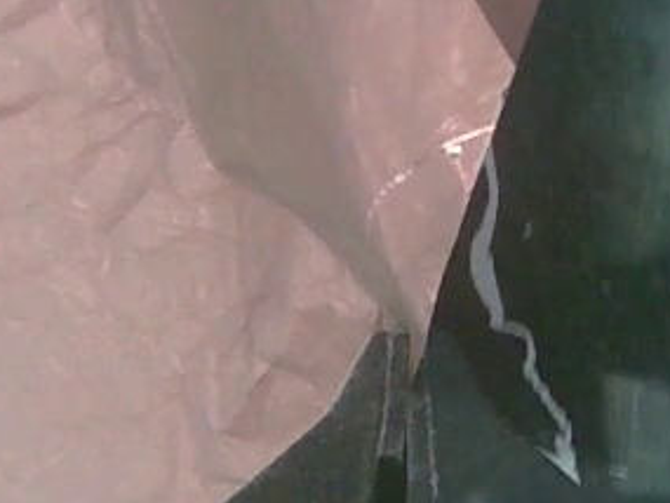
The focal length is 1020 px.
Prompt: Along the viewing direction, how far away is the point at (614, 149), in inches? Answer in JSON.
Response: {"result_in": 5.3}

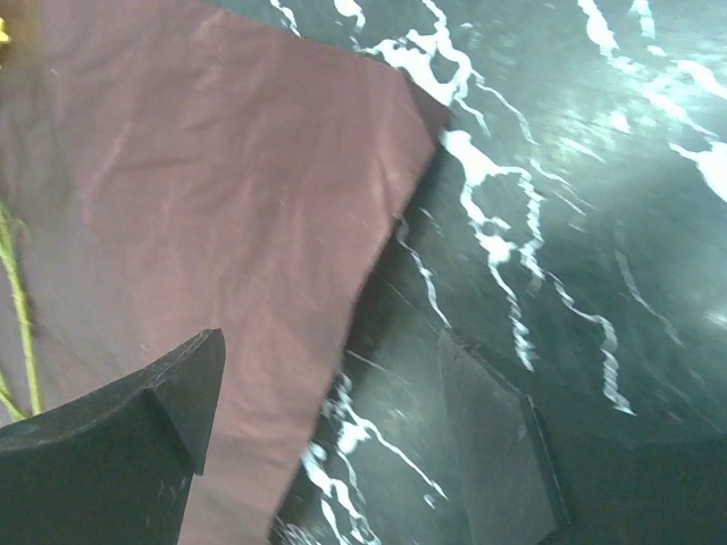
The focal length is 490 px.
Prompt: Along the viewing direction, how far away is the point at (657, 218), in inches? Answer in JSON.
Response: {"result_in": 5.9}

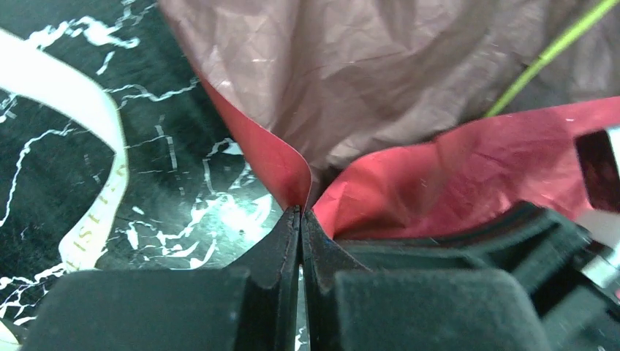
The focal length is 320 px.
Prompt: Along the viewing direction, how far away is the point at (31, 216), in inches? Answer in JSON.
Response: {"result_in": 6.0}

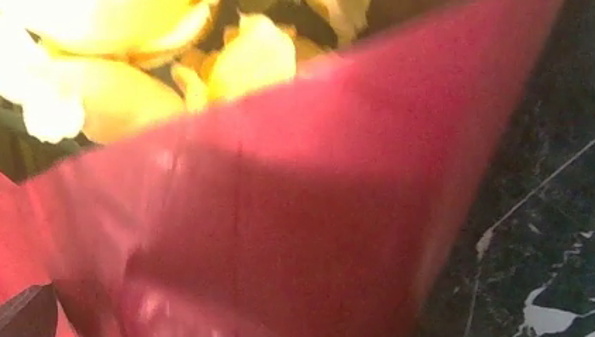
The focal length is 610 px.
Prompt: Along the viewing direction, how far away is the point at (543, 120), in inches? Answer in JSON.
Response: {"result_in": 4.8}

